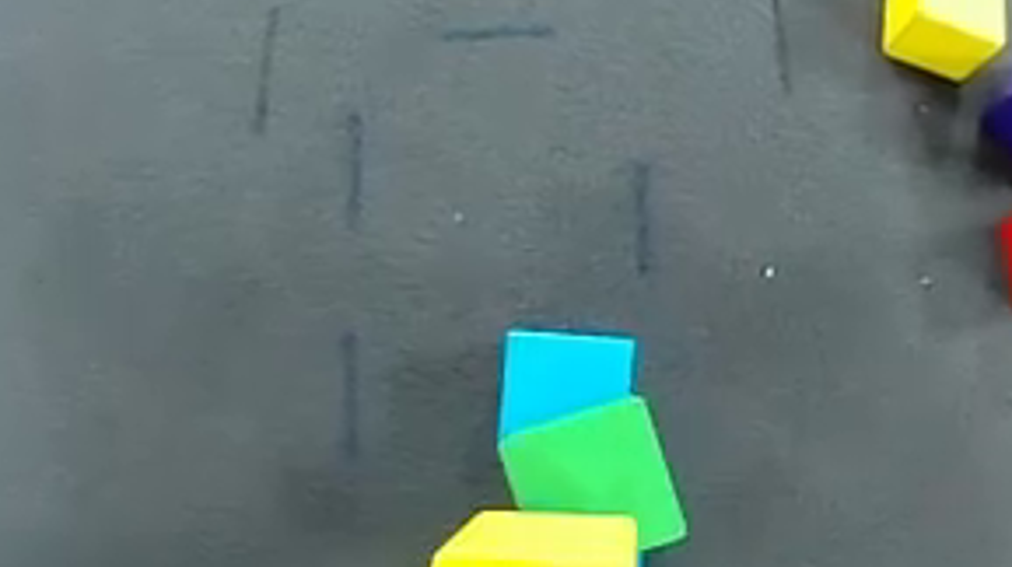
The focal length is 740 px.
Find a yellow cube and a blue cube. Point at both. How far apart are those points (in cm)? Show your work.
Yellow cube: at (943, 29), depth ≈ 18.0 cm
Blue cube: at (555, 372), depth ≈ 17.4 cm
Difference in the image plane ≈ 15.0 cm
Depth difference = 18.0 - 17.4 = 0.6 cm
Distance = sqrt(difference in the image plane^2 + depth difference^2) = sqrt(15.0^2 + 0.6^2) = 15.0 cm
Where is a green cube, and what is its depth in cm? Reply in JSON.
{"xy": [593, 460], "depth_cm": 14.1}
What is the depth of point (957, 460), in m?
0.192
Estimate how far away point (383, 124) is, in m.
0.213
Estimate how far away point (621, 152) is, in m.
0.208
